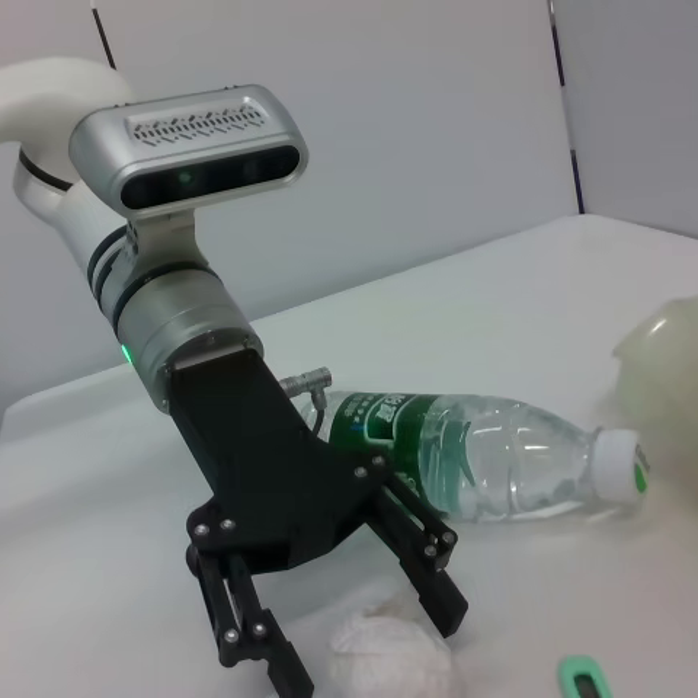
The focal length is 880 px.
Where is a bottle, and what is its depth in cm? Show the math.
Location: (486, 458)
Opposite edges: (480, 520), (484, 398)
Span in the image = sqrt((484 - 480)**2 + (520 - 398)**2) = 122 px
Physical span ~ 6.0 cm
Depth = focal length * physical span / span in the image = 880 * 6.0 / 122 = 43.3 cm
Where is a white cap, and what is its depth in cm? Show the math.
Location: (618, 466)
Opposite edges: (618, 429), (618, 502)
Span in the image = 502 - 429 = 73 px
Physical span ~ 3.3 cm
Depth = focal length * physical span / span in the image = 880 * 3.3 / 73 = 39.8 cm
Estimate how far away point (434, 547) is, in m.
0.342
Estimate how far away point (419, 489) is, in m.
0.431
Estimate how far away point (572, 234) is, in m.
0.840
